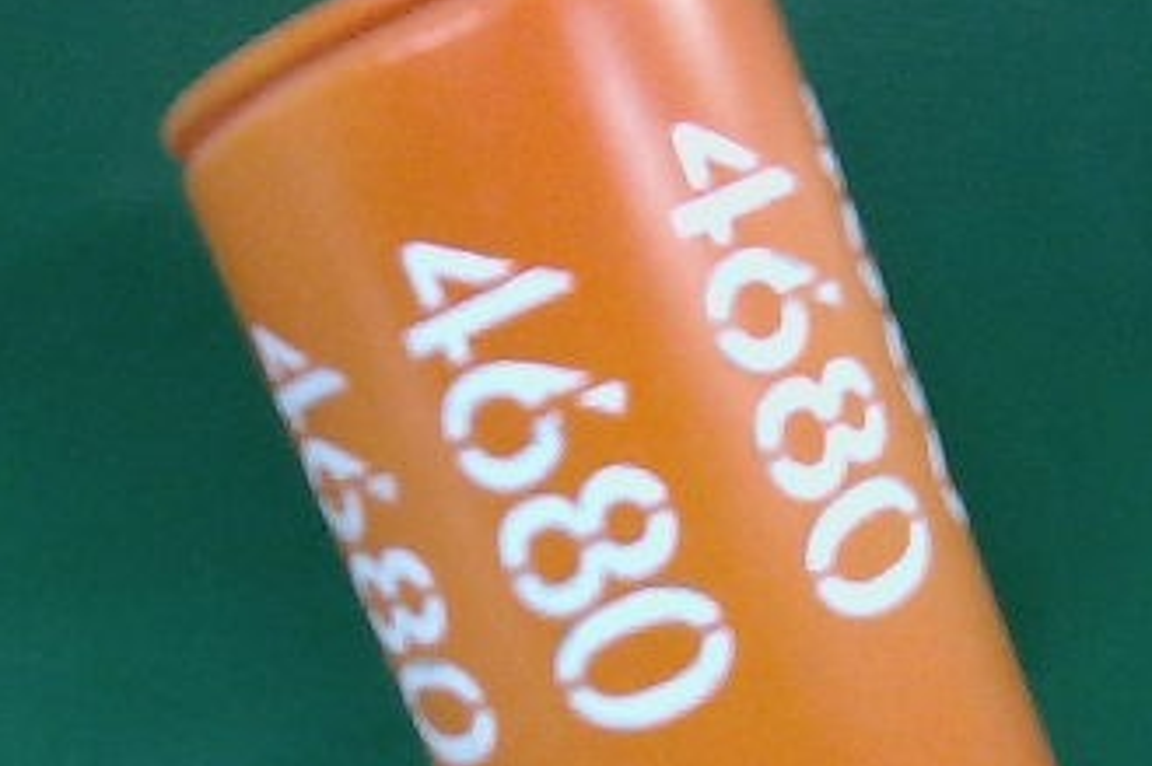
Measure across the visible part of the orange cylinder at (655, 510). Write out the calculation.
Actual span ≈ 4.5 cm
Edges: (368, 625), (921, 404)
Apparent span = sqrt((921 - 368)^2 + (625 - 404)^2) = 596 px
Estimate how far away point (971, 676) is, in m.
0.123
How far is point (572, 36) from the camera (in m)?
0.109
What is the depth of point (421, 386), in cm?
11.4
